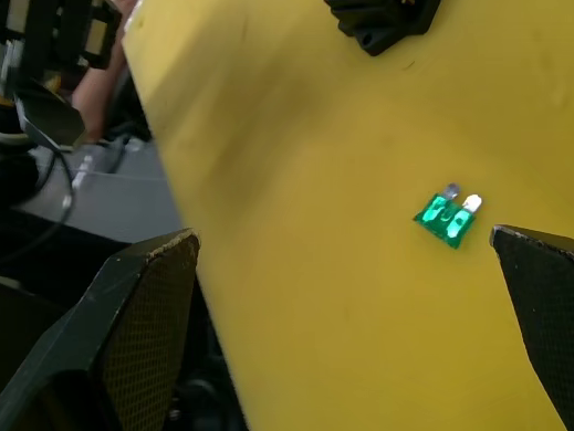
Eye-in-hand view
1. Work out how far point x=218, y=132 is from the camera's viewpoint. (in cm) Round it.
Depth: 29 centimeters.
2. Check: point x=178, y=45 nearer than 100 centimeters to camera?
yes
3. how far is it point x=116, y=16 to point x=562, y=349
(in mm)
The distance is about 269 millimeters.
